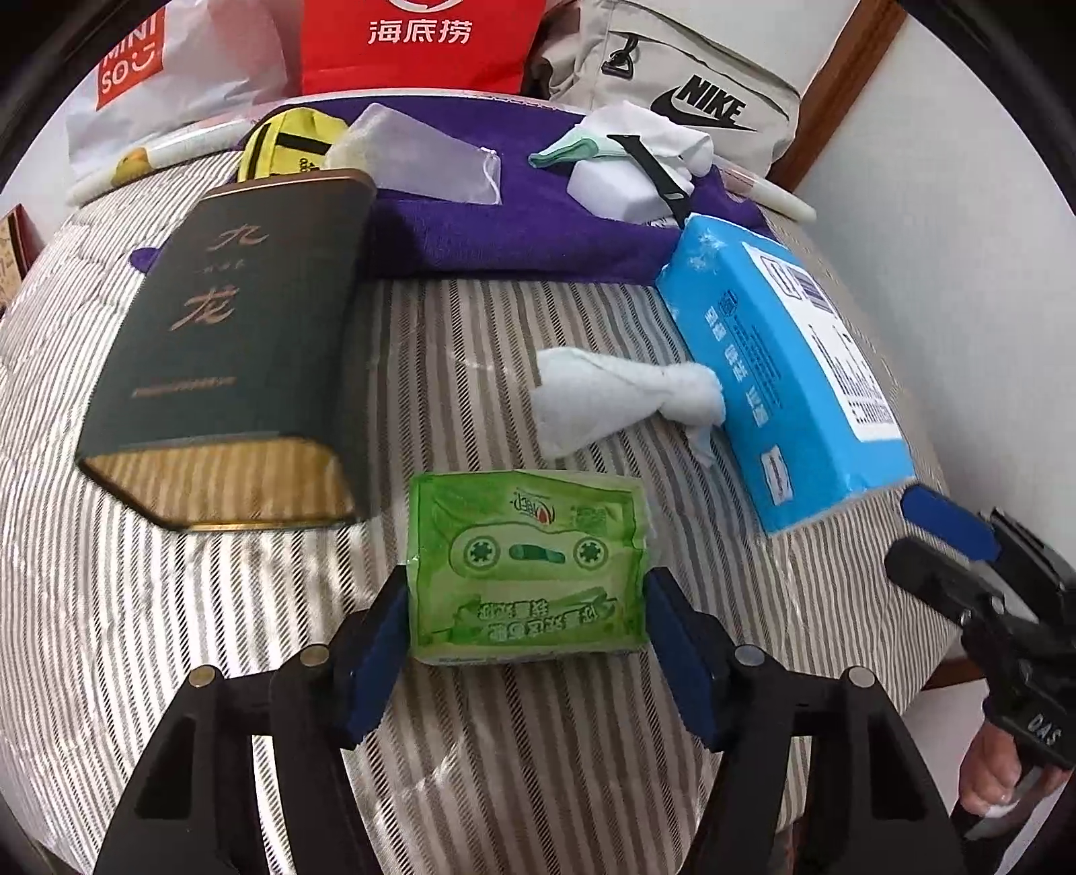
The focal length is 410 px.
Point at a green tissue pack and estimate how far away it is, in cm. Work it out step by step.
Pixel: (524, 563)
Edges: (525, 471), (531, 659)
Size in pixels = √((531 − 525)² + (659 − 471)²) = 188 px
Actual size ≈ 5.2 cm
Distance from the camera = focal length × actual size / size in pixels = 410 × 5.2 / 188 = 11.3 cm
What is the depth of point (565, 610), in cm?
10.6
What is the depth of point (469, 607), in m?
0.10
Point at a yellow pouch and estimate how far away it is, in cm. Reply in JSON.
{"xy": [296, 153], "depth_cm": 15.2}
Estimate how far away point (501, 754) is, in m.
0.11
